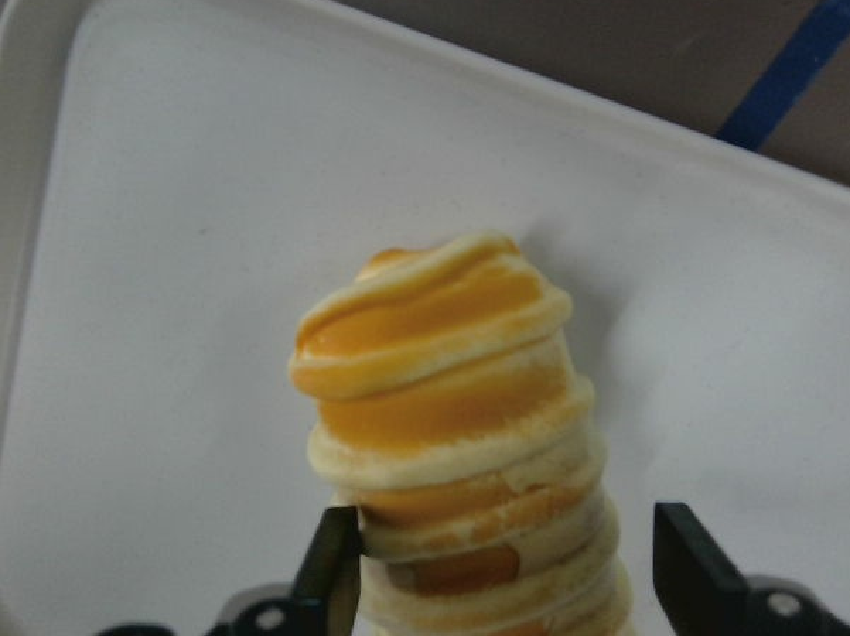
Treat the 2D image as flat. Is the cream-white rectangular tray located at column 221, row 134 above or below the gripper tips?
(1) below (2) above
2
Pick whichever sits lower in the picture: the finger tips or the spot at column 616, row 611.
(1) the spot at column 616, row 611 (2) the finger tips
1
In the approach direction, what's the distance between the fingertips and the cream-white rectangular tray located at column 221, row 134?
12 millimeters.
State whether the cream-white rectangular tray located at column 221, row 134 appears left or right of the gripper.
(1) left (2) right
1
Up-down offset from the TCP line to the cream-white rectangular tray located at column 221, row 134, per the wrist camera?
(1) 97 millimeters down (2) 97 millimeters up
2
